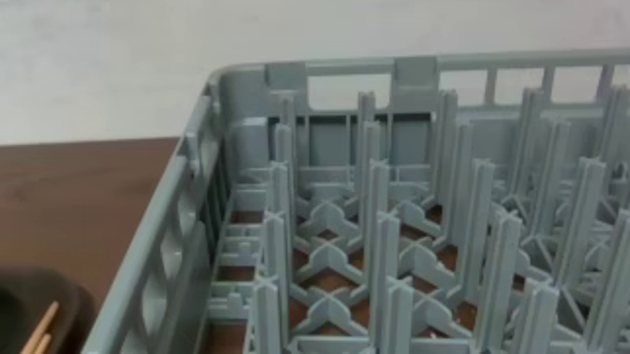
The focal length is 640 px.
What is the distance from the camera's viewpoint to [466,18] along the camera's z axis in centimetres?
57.3

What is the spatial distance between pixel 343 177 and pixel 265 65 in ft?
0.324

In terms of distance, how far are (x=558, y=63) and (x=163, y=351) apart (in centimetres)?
33.6

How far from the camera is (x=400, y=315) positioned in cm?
26.3

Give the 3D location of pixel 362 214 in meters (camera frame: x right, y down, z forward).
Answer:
(0.031, 0.026, 0.438)

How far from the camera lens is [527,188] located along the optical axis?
1.533 ft

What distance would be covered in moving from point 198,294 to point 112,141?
30.8cm

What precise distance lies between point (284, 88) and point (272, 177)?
90 mm

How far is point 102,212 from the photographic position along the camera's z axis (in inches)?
19.10

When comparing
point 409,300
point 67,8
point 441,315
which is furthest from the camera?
point 67,8

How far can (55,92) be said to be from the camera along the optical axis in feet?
1.908

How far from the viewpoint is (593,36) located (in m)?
0.585

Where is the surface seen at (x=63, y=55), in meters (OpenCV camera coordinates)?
(-0.231, -0.112, 0.566)

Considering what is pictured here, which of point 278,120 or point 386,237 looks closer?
point 386,237

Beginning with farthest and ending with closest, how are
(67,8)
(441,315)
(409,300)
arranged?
(67,8) > (441,315) > (409,300)

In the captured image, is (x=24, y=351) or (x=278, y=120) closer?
(x=24, y=351)

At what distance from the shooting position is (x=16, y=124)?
1.943 ft

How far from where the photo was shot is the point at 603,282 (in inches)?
12.73

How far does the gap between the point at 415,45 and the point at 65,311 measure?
1.228ft

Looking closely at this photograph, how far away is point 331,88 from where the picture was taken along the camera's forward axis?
490 mm

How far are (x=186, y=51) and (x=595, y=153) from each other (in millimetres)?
337

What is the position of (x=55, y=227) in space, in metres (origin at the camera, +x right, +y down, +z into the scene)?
(-0.199, 0.038, 0.464)
